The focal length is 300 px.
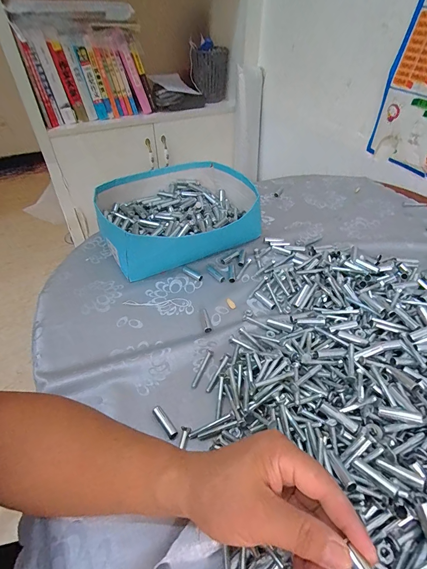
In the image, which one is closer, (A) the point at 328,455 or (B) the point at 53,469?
(B) the point at 53,469

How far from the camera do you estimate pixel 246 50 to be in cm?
117.0

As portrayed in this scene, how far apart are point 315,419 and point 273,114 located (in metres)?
1.234

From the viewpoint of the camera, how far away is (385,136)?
79.5 centimetres

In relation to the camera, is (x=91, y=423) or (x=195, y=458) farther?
(x=91, y=423)

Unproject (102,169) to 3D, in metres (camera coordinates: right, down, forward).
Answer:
(-0.437, -0.455, 1.196)

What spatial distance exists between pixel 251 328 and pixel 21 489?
311 mm

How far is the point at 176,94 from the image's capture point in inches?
46.33

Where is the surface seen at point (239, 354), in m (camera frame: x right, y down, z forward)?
(0.035, 0.094, 0.406)

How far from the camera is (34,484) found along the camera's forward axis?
10.19 inches

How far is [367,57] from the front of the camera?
0.789 m

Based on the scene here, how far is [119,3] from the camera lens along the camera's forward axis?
959 millimetres

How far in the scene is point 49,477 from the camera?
0.835 ft

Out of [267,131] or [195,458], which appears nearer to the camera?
[195,458]

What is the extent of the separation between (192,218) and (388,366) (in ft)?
1.284

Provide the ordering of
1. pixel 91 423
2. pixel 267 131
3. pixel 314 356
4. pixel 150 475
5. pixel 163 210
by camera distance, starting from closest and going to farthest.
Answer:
pixel 150 475 → pixel 91 423 → pixel 314 356 → pixel 163 210 → pixel 267 131

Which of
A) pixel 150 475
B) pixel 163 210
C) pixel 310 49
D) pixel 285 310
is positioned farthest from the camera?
pixel 310 49

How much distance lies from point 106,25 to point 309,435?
126.2cm

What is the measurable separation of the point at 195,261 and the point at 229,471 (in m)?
0.394

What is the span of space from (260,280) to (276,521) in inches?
14.42

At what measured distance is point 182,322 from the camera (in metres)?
0.458

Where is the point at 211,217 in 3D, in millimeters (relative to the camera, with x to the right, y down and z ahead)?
(-3, -129, 589)

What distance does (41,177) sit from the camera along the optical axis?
2370mm
